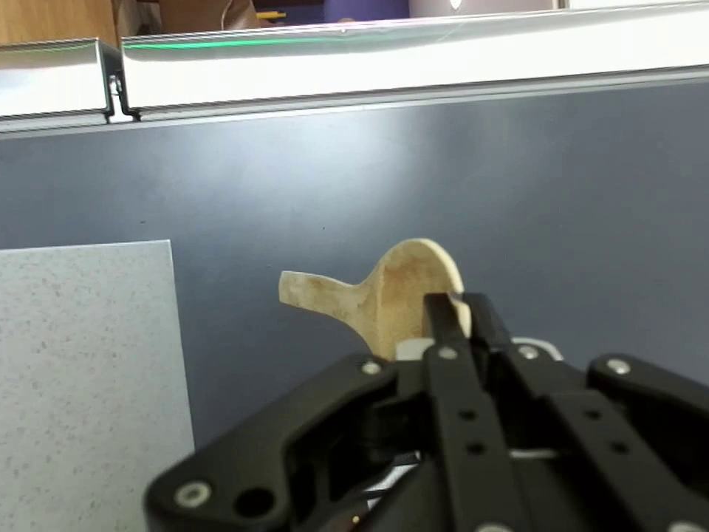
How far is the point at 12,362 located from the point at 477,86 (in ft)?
1.61

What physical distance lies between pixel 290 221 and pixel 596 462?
1.563 ft

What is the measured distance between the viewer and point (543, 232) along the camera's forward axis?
56.5 centimetres

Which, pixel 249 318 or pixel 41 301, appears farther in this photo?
pixel 249 318

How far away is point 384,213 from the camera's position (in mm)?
550

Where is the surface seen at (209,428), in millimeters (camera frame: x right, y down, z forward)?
(-147, 164, 548)

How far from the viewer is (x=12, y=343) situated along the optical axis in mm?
244

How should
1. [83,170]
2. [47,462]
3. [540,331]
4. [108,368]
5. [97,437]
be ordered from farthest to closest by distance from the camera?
1. [540,331]
2. [83,170]
3. [108,368]
4. [97,437]
5. [47,462]

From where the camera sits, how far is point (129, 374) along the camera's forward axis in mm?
386

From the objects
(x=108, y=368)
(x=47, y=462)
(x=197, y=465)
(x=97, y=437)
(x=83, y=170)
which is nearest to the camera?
(x=197, y=465)

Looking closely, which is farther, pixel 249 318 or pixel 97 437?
pixel 249 318

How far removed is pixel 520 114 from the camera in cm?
55.6

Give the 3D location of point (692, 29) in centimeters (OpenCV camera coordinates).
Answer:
(35.8, -25.1, 57.7)

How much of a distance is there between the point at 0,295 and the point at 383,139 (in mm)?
385

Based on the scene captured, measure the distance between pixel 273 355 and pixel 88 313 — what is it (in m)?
0.24

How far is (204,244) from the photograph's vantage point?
21.19 inches

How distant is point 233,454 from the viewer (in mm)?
93

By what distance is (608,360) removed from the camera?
0.394 feet

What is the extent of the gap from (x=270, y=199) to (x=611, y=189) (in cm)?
35.5

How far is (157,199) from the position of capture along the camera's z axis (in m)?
0.53

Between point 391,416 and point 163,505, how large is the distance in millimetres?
55

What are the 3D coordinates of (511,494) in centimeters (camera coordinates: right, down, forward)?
(2.2, 3.2, 7.5)

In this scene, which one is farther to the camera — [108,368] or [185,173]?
[185,173]
